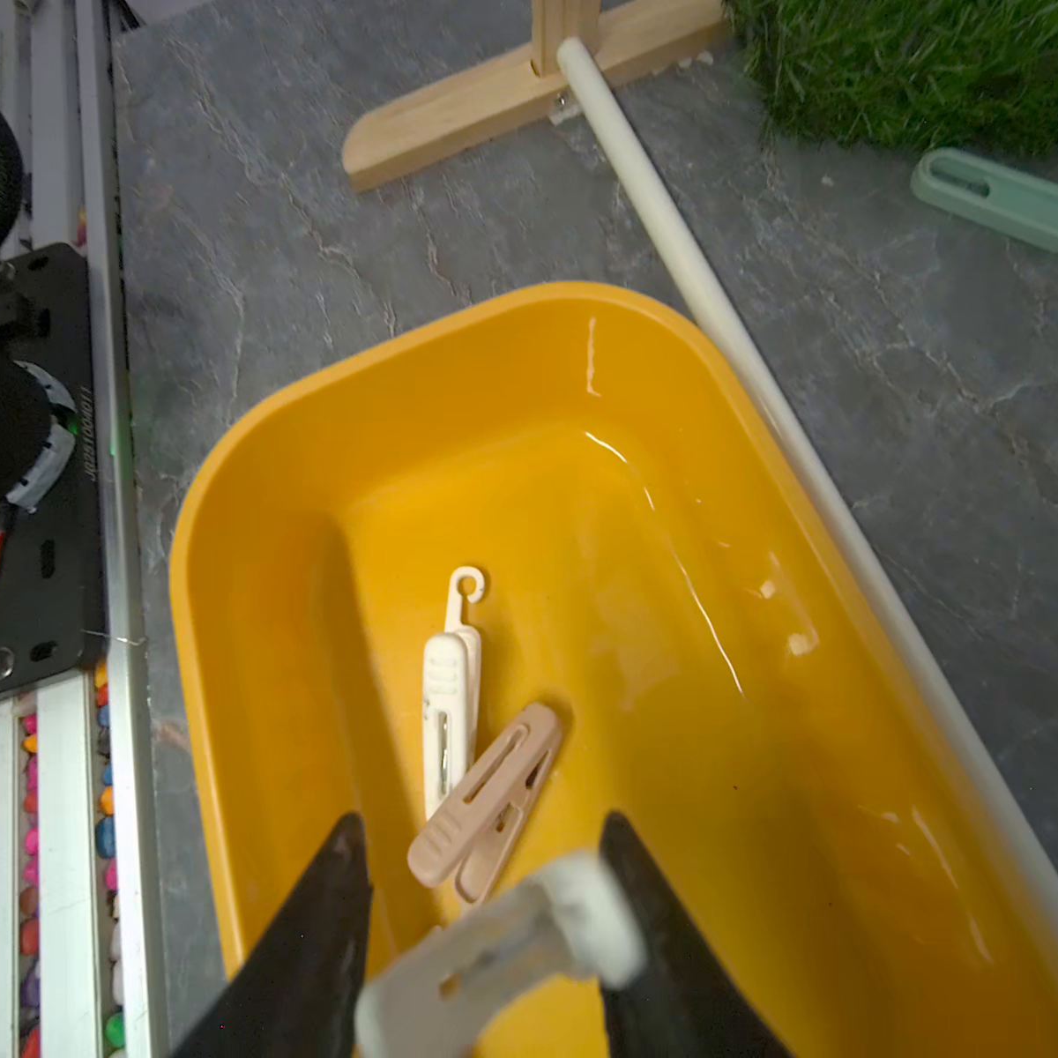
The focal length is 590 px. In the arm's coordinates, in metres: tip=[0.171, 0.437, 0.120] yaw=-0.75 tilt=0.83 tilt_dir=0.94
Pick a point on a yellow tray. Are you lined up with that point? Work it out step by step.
Yellow tray: at (267, 511)
Spot straight below the gripper: (518, 804)
Gap right in the image: about -0.078 m
Gap up in the image: about 0.081 m
Image right, in the arm's axes = (cos(yaw), sin(yaw)) = (cos(-0.75), sin(-0.75)) = (0.732, -0.682)
Image up, in the arm's axes = (-sin(yaw), cos(yaw)) = (0.682, 0.732)
Move = gap right * image right + gap up * image up = -0.078 * (0.732, -0.682) + 0.081 * (0.682, 0.732) = (-0.002, 0.112) m
Target = tip + move = (0.171, 0.437) + (-0.002, 0.112) = (0.169, 0.549) m
Length of the move = sqrt((-0.002)^2 + 0.112^2) = 0.112 m
Lined up (within 0.02 m)? 0.112 >= 0.02, so no
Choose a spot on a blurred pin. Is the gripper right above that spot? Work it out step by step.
Blurred pin: at (504, 954)
Spot straight below the gripper: (518, 804)
Gap right in the image: about 0.005 m (measured parallel to the ground, though from here the point appears left of the landing spot)
Gap up in the image: about -0.012 m
Image right, in the arm's axes = (cos(yaw), sin(yaw)) = (cos(-0.75), sin(-0.75)) = (0.732, -0.682)
Image up, in the arm's axes = (-sin(yaw), cos(yaw)) = (0.682, 0.732)
Move = gap right * image right + gap up * image up = 0.005 * (0.732, -0.682) + (-0.012) * (0.682, 0.732) = (-0.005, -0.012) m
Target = tip + move = (0.171, 0.437) + (-0.005, -0.012) = (0.166, 0.425) m
Length of the move = sqrt((-0.005)^2 + (-0.012)^2) = 0.013 m
Lined up (within 0.02 m)? 0.013 < 0.02, so yes
